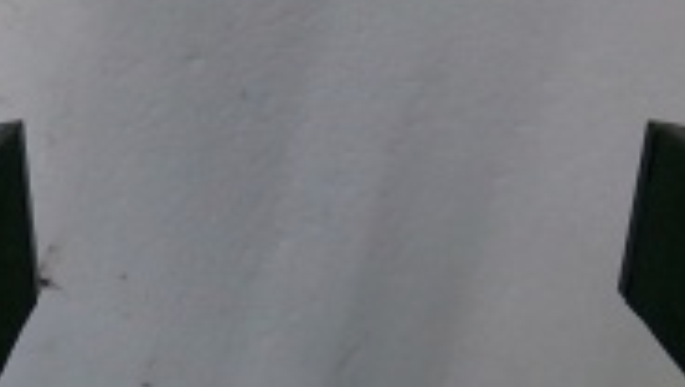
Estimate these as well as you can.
Depth estimate for the spot at pixel (411, 106), please. I need it in mm. -> 209 mm.
I want to know how far the spot at pixel (496, 373) is from the camera. I need it in mm. -> 216 mm.
Judging from the image, how far is the spot at pixel (411, 106) from the spot at pixel (154, 225) in mm? -> 77 mm.
depth of the spot at pixel (202, 20)
I need it in mm. -> 212 mm.
Depth to the spot at pixel (154, 225), please. I need it in mm. -> 221 mm.
